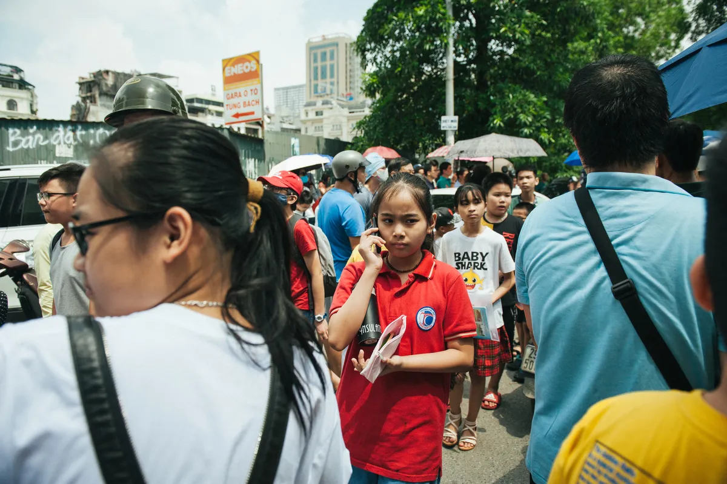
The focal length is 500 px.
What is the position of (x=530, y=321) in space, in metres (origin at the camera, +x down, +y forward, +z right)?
(0.37, 2.30, 0.78)

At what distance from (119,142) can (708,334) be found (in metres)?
1.53

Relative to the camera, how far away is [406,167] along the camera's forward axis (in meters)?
6.12

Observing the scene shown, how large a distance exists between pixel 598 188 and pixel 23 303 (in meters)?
4.19

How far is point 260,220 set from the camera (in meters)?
1.13

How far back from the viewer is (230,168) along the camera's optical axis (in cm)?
101

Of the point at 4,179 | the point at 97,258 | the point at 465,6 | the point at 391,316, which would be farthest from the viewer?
the point at 465,6

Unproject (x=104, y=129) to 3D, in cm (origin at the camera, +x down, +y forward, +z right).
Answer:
(-238, 1046, -547)

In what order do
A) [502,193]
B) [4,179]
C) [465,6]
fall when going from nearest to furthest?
[502,193] → [4,179] → [465,6]

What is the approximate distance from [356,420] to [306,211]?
364 inches

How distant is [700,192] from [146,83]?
2.88 meters

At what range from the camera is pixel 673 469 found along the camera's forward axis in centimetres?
75

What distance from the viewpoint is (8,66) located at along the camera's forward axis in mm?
51531

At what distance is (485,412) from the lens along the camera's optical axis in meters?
4.20

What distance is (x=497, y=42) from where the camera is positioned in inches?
593

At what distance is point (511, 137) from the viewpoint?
10219mm

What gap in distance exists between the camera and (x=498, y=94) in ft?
48.0

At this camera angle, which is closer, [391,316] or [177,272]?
[177,272]

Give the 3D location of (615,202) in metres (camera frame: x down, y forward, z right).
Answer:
(-0.12, 1.51, 0.77)

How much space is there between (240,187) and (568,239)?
1044 millimetres

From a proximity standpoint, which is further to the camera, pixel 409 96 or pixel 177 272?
pixel 409 96

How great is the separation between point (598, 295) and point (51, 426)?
53.6 inches

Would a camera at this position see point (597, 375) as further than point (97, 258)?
Yes
